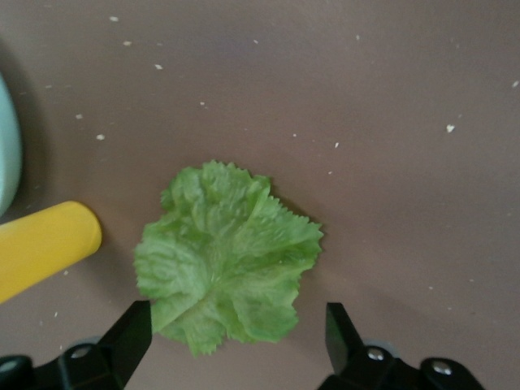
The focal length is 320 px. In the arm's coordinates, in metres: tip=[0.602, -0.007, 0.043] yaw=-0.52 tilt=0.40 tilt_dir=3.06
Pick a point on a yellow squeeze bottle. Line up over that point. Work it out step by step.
Yellow squeeze bottle: at (51, 239)
Going straight down, the gripper lands at: (263, 279)
Error right in the image ≈ -0.144 m
Error up in the image ≈ 0.016 m
Image right, in the arm's axes = (cos(yaw), sin(yaw)) = (cos(-0.52), sin(-0.52)) = (0.868, -0.497)
Image up, in the arm's axes = (-sin(yaw), cos(yaw)) = (0.497, 0.868)
Move = error right × image right + error up × image up = -0.144 × (0.868, -0.497) + 0.016 × (0.497, 0.868) = (-0.117, 0.085) m
New position = tip + move = (0.602, -0.007) + (-0.117, 0.085) = (0.485, 0.078) m
Distance to move = √((-0.117)² + 0.085²) = 0.145 m
Lined up already (within 0.02 m)? 0.145 ≥ 0.02, so no
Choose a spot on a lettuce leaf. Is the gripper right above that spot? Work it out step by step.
Lettuce leaf: at (221, 263)
Going straight down, the gripper lands at: (263, 279)
Error right in the image ≈ -0.029 m
Error up in the image ≈ 0.006 m
Image right, in the arm's axes = (cos(yaw), sin(yaw)) = (cos(-0.52), sin(-0.52)) = (0.868, -0.497)
Image up, in the arm's axes = (-sin(yaw), cos(yaw)) = (0.497, 0.868)
Move = error right × image right + error up × image up = -0.029 × (0.868, -0.497) + 0.006 × (0.497, 0.868) = (-0.022, 0.020) m
New position = tip + move = (0.602, -0.007) + (-0.022, 0.020) = (0.580, 0.013) m
Distance to move = √((-0.022)² + 0.020²) = 0.030 m
Lined up (within 0.02 m)? 0.030 ≥ 0.02, so no
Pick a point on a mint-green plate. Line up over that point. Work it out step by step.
Mint-green plate: at (10, 132)
Going straight down, the gripper lands at: (263, 279)
Error right in the image ≈ -0.192 m
Error up in the image ≈ 0.087 m
Image right, in the arm's axes = (cos(yaw), sin(yaw)) = (cos(-0.52), sin(-0.52)) = (0.868, -0.497)
Image up, in the arm's axes = (-sin(yaw), cos(yaw)) = (0.497, 0.868)
Move = error right × image right + error up × image up = -0.192 × (0.868, -0.497) + 0.087 × (0.497, 0.868) = (-0.123, 0.171) m
New position = tip + move = (0.602, -0.007) + (-0.123, 0.171) = (0.479, 0.164) m
Distance to move = √((-0.123)² + 0.171²) = 0.211 m
Lined up already (within 0.02 m)? 0.211 ≥ 0.02, so no
